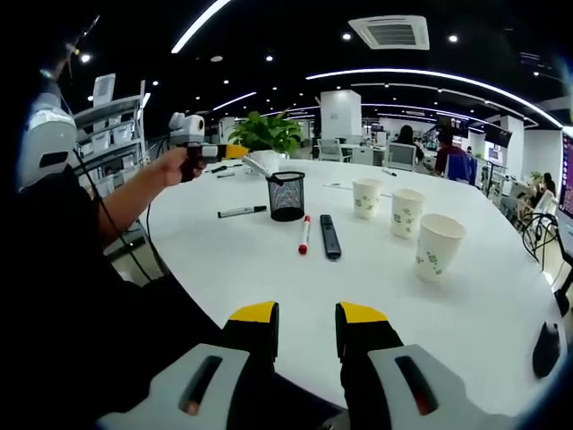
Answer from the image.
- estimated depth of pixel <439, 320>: 15.4 centimetres
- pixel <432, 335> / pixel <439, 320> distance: 2.5 centimetres
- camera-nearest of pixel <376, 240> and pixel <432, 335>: pixel <432, 335>
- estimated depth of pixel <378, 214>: 43.9 centimetres
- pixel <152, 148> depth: 404.7 centimetres
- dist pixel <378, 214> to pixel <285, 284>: 30.6 centimetres
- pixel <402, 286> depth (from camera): 22.0 centimetres
